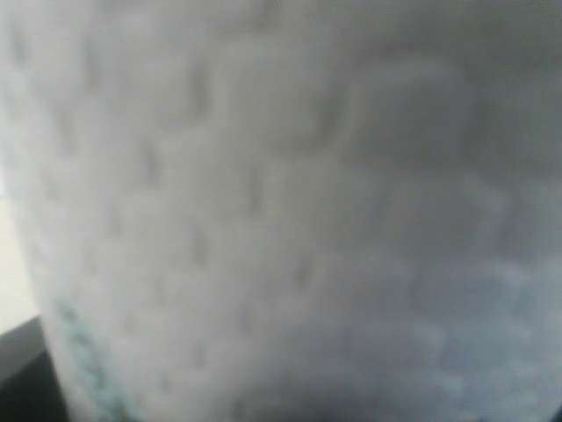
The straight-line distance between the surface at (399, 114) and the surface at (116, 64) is 2.8cm.
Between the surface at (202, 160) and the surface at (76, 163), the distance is 1.4cm.
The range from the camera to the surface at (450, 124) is 4.2cm.
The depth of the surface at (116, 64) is 4.3cm.
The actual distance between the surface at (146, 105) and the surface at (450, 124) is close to 3.0cm.
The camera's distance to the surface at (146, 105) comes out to 4.4cm.
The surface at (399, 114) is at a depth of 4.2cm.
